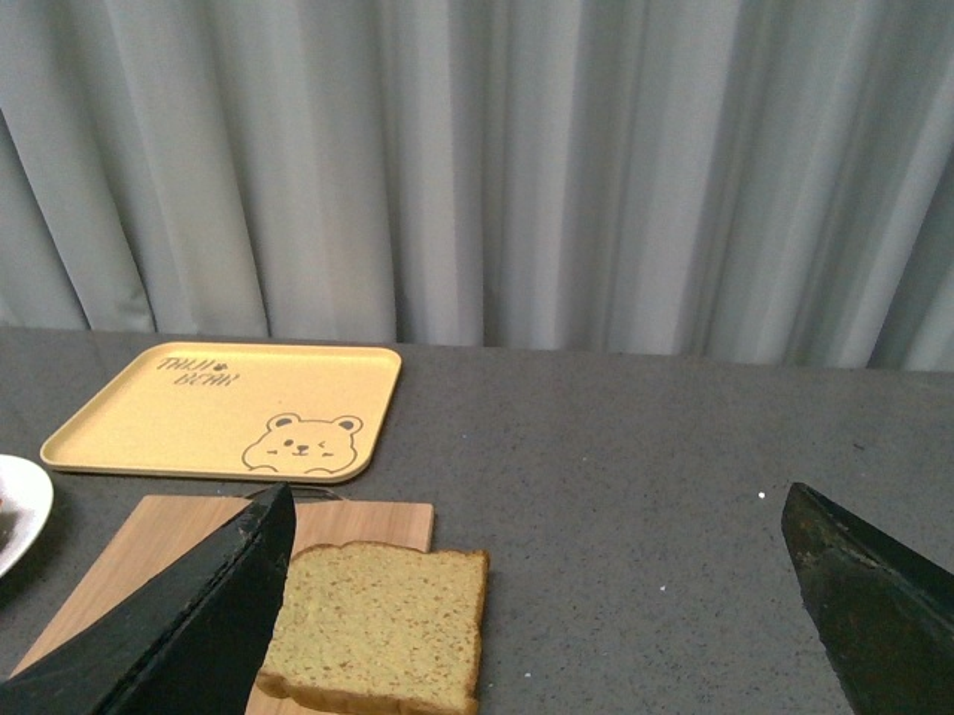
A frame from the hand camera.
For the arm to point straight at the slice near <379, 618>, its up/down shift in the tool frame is 251 millimeters down.
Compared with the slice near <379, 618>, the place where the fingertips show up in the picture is higher.
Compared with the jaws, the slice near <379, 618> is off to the left.
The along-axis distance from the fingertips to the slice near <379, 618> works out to 163 millimeters.
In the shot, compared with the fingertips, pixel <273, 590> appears lower.
